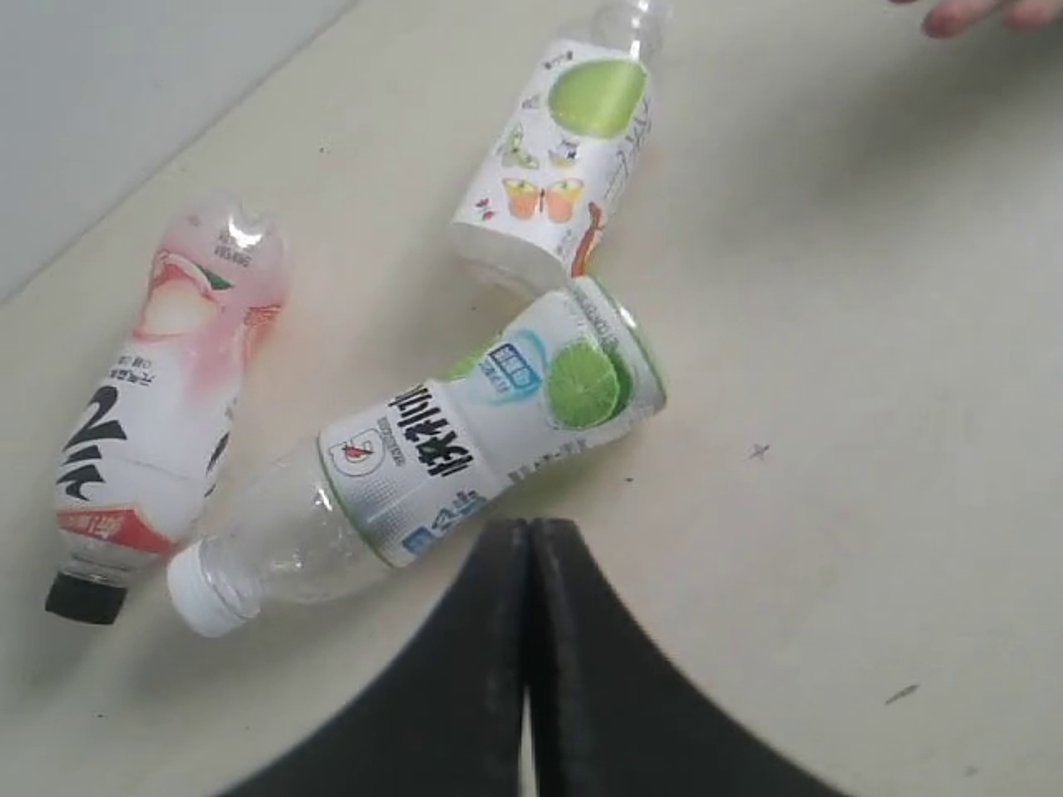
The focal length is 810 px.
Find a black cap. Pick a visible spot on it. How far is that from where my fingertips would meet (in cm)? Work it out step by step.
Where the fingertips would meet: at (540, 579), depth ≈ 12.0 cm
Black cap: at (75, 598), depth ≈ 36.1 cm
Forward = object depth - fingertip depth = 36.1 - 12.0 = 24.1 cm
Right of the fingertips ≈ -20.0 cm
Down from the fingertips ≈ 7.2 cm
Straight-line distance = √(forward² + right² + down²) = √(24.1² + (-20.0)² + 7.2²) = 32.1 cm
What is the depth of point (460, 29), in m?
0.501
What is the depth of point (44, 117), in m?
0.450
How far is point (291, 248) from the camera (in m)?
0.465
